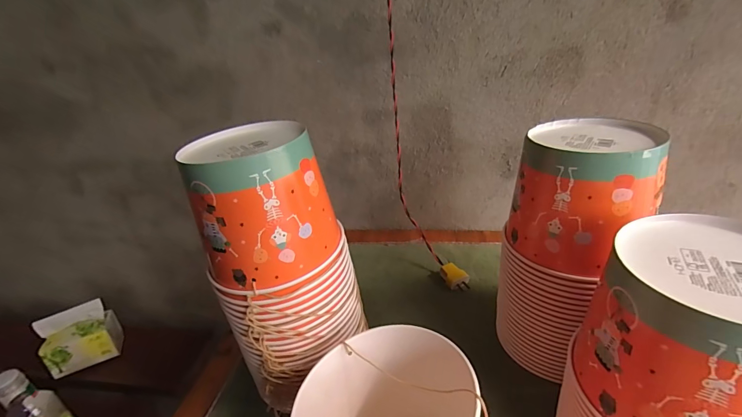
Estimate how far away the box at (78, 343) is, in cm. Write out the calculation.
Edge pixels: (37, 354), (120, 323)
Actual span ≈ 21.2 cm
Span in pixels = √((120 − 37)² + (354 − 323)²) = 89 px
Focal length ≈ 350 px
Distance from the camera = focal length × actual span / span in pixels = 350 × 21.2 / 89 = 83.4 cm
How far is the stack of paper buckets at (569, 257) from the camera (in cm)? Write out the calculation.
Edge pixels: (606, 118), (544, 379)
Actual span ≈ 33.2 cm
Span in pixels = √((606 − 544)² + (379 − 118)²) = 268 px
Distance from the camera = focal length × actual span / span in pixels = 350 × 33.2 / 268 = 43.4 cm
